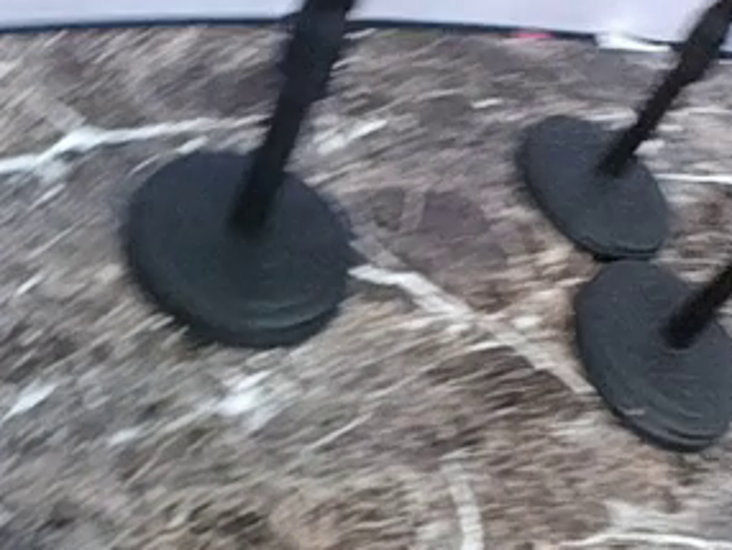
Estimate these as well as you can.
Along the camera's viewing axis, the spot at pixel <400, 251> is 0.451 m out.
Looking through the camera, the spot at pixel <641, 1> is about 0.665 m away.
The spot at pixel <67, 402> sits 0.339 m from the camera.
The distance from the camera to the spot at pixel <101, 543> is 0.310 m.
